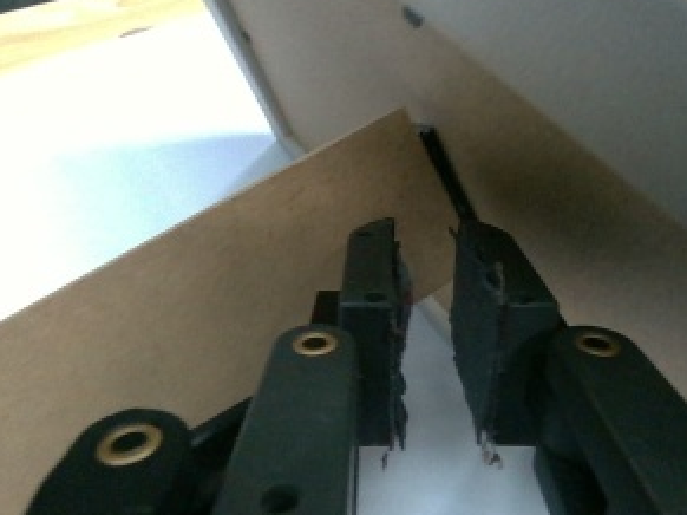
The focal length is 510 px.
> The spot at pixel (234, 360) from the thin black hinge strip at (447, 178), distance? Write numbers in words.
three inches
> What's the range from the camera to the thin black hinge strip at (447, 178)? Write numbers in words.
six inches
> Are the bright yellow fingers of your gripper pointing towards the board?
The fingers are black, not yellow.
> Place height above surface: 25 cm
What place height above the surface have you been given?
25 cm
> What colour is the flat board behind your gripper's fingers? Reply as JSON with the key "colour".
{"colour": "brown"}
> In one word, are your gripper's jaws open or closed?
Open
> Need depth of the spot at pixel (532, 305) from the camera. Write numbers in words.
three inches
